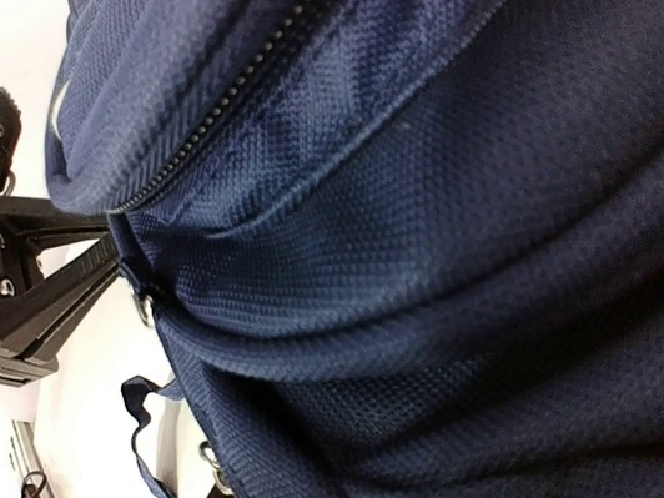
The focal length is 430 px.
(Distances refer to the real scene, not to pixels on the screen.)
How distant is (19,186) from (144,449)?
0.329 m

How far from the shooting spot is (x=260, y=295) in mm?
83

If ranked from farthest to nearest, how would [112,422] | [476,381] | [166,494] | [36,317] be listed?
[112,422], [166,494], [36,317], [476,381]

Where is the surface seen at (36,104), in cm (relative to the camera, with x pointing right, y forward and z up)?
(-31.9, 37.3, 16.0)

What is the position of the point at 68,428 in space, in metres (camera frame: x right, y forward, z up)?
(-0.241, 0.320, -0.166)

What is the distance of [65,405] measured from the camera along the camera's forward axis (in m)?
0.333

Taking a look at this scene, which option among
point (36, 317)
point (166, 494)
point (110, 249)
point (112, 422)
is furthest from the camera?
point (112, 422)

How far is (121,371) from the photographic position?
0.864 ft

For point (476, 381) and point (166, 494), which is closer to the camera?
point (476, 381)

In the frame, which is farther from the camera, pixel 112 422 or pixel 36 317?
pixel 112 422

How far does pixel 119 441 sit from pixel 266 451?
235 millimetres

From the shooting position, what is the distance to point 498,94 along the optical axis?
0.062 meters

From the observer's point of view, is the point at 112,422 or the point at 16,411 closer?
the point at 112,422

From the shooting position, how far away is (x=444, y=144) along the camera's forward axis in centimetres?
6.5

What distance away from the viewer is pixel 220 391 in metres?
0.086

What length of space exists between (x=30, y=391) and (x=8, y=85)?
36.5 centimetres

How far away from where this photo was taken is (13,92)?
1.153ft

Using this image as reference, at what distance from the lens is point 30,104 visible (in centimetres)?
36.8

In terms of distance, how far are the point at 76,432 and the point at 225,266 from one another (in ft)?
1.087

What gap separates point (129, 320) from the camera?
0.889 feet

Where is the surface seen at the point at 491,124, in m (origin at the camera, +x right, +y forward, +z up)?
(0.025, 0.062, 0.019)

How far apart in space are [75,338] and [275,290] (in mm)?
354
